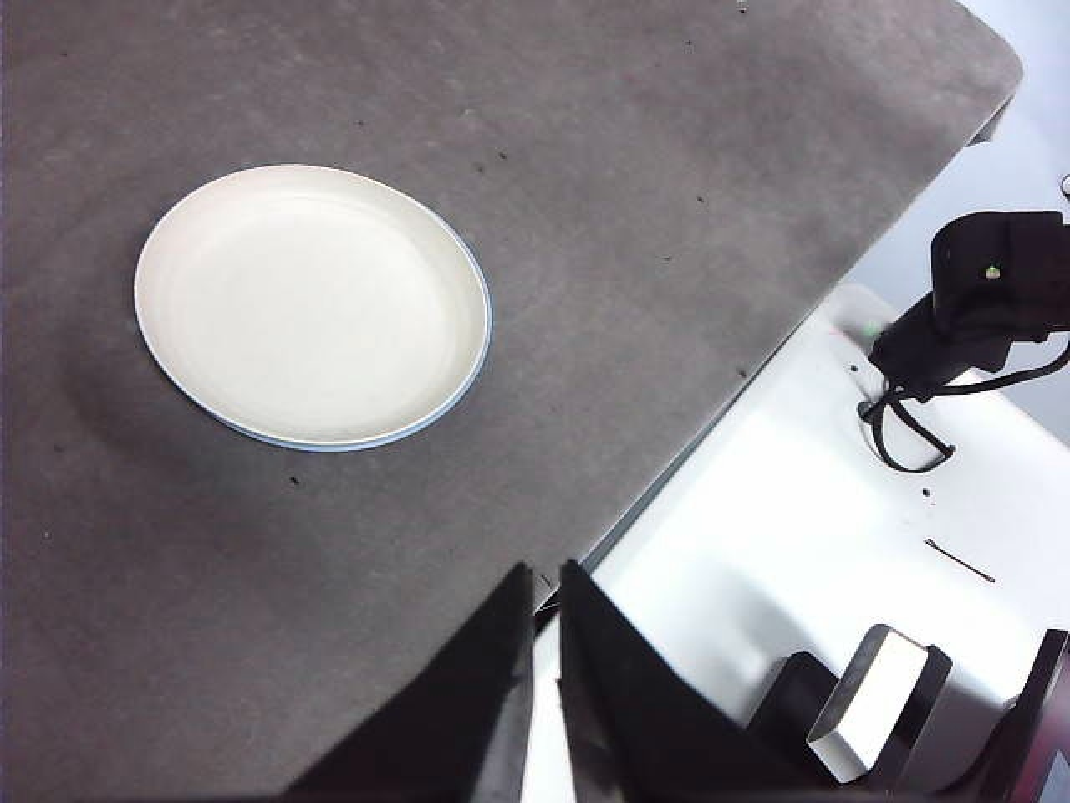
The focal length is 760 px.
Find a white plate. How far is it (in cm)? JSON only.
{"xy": [310, 301], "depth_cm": 48.9}
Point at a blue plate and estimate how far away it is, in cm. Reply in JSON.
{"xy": [477, 358], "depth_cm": 49.0}
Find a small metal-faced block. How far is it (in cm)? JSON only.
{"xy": [871, 703], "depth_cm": 37.8}
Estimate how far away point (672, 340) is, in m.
0.554
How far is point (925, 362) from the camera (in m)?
0.546
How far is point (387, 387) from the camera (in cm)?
47.5
